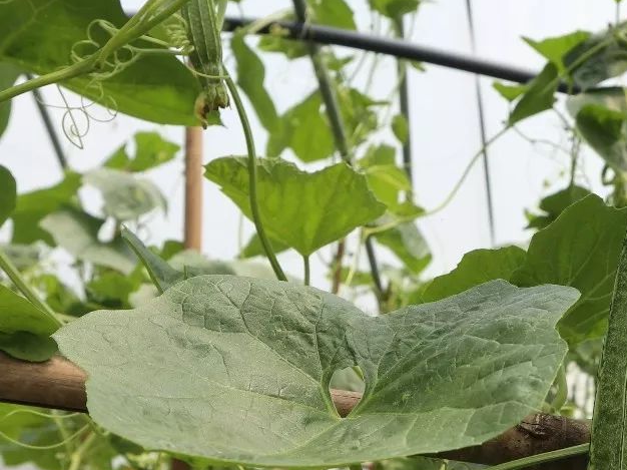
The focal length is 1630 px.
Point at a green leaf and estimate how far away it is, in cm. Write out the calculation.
Pixel: (293, 358)
Edge pixels: (82, 367), (558, 363)
Size in the image = sqrt((558 - 82)^2 + (367 - 363)^2) = 476 px
Actual size: about 16.9 cm
Distance from the camera = focal length * actual size / size in the image = 1630 * 16.9 / 476 = 57.9 cm
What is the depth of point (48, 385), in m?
0.638
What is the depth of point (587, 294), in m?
0.831
